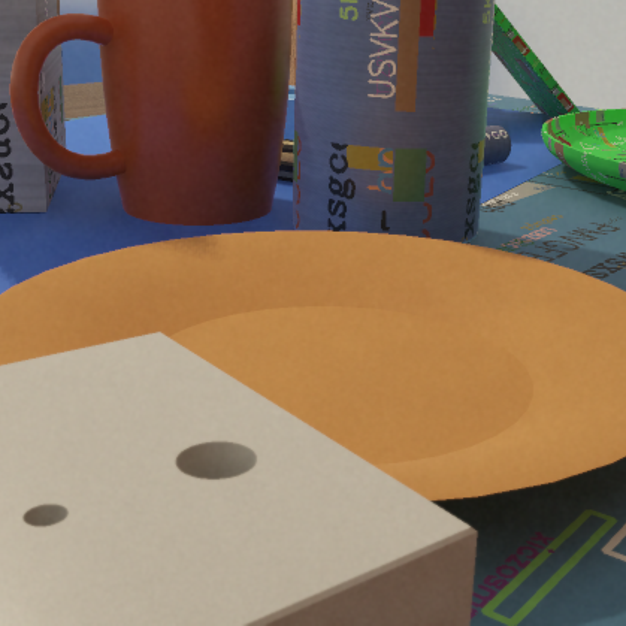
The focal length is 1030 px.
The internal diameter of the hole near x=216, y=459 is 0.009 m.
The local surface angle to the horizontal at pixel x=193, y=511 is 0 deg.
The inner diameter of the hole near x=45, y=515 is 0.005 m.
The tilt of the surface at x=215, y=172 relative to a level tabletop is 82 deg.
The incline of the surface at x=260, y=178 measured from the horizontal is 82 deg.
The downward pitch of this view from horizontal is 20 deg.
